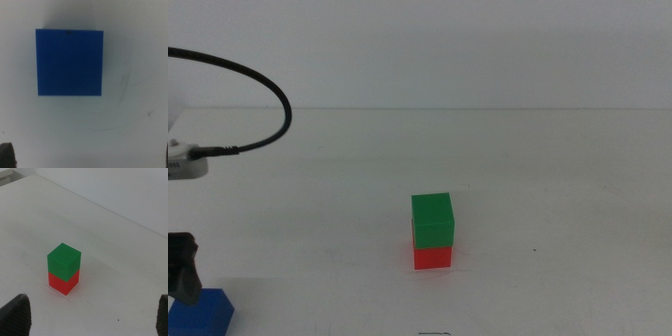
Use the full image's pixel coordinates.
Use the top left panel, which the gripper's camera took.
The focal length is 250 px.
> What's the grasp width for the blue cube seen at (69, 62)? Reply in plain English.
From the image, the width of the blue cube seen at (69, 62) is estimated at 5.3 cm.
